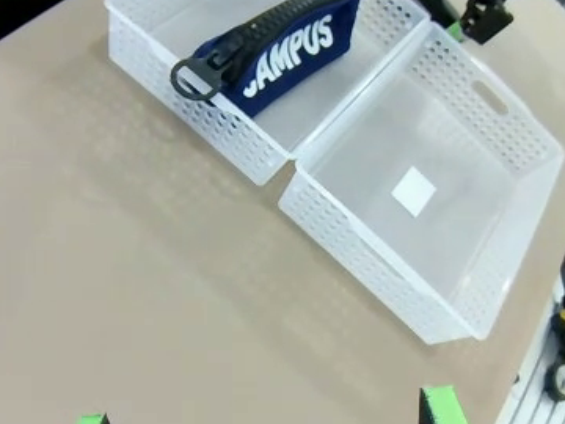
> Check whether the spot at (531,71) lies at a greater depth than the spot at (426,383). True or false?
true
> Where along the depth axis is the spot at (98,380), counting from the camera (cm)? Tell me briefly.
The distance from the camera to the spot at (98,380) is 39.3 cm.
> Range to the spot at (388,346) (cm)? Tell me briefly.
The spot at (388,346) appears at a camera distance of 49.8 cm.
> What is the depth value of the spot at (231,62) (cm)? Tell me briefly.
In camera coordinates, the spot at (231,62) has a depth of 47.7 cm.
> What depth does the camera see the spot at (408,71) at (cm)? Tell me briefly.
The spot at (408,71) lies at roughly 65.2 cm from the camera.
